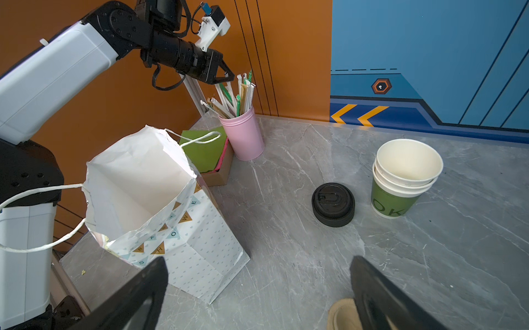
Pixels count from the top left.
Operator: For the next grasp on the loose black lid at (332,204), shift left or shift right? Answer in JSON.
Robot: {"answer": "right"}
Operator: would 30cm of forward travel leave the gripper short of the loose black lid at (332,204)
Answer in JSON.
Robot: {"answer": false}
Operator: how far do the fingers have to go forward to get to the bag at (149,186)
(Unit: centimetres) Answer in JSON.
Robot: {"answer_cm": 27.8}
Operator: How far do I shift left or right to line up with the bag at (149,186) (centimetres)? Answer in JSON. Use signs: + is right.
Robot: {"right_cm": -23.3}
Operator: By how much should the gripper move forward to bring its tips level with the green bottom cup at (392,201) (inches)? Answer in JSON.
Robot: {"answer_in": 8.0}
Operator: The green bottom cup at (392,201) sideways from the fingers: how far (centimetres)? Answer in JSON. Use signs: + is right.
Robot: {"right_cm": 24.8}
